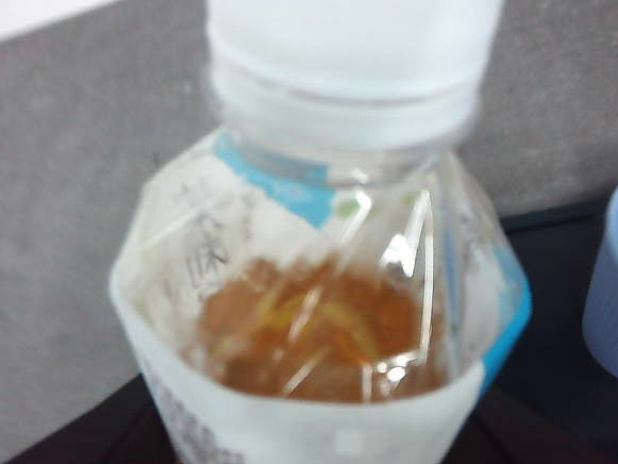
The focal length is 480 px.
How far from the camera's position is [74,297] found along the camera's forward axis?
0.395 m

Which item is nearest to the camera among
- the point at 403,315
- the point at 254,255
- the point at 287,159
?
the point at 403,315

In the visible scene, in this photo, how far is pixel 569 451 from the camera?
0.236 ft

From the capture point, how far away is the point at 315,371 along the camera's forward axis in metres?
0.099

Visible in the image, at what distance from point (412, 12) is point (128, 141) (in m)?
0.304

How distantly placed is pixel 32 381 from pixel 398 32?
1.176ft

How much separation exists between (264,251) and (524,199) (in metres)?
0.200

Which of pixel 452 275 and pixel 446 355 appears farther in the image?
pixel 452 275

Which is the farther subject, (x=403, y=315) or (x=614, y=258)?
(x=614, y=258)

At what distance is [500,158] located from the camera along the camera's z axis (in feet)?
1.145

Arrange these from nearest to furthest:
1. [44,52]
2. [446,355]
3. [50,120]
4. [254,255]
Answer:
[446,355] → [254,255] → [50,120] → [44,52]

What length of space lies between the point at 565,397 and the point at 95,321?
32.6 cm

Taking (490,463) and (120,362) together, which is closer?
(490,463)

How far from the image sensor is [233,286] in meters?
0.176

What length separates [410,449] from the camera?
5.8 cm

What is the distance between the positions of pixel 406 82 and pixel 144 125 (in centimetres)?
28.9

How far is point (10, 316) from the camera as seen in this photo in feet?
1.322

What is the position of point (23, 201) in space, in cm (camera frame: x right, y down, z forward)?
(-27.8, -3.0, 47.2)

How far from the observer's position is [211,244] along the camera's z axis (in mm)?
232

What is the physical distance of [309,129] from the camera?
0.962 ft

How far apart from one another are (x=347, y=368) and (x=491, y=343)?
0.351 feet

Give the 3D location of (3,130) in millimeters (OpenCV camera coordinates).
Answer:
(-345, -115, 546)

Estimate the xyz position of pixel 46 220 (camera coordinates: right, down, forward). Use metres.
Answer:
(-0.244, -0.010, 0.449)
